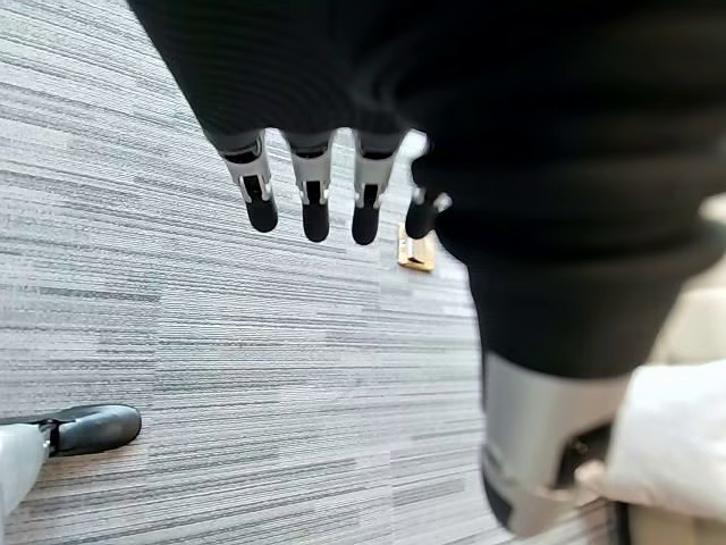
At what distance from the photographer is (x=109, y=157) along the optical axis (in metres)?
0.597

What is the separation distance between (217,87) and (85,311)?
24.95 inches

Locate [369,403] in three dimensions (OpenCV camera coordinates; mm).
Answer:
(0, 238, 768)

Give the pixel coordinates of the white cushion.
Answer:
(680, 436)

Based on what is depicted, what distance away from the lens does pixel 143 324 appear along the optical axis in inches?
22.73

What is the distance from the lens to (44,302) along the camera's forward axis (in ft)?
1.725

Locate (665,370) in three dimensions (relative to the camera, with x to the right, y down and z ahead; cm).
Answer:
(80.9, 20.7, 95.7)

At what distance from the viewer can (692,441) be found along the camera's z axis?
89.4 centimetres

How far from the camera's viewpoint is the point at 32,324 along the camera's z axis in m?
0.515

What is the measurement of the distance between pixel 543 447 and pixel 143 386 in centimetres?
64.6

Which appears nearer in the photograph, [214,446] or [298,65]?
[298,65]

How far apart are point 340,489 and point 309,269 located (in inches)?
17.63

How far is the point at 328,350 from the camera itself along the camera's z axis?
737mm

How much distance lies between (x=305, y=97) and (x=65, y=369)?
648mm

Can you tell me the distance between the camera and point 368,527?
0.719m

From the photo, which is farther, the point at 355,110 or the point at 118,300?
the point at 118,300

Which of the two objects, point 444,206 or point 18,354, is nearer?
point 444,206

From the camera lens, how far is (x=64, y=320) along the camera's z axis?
0.533 metres
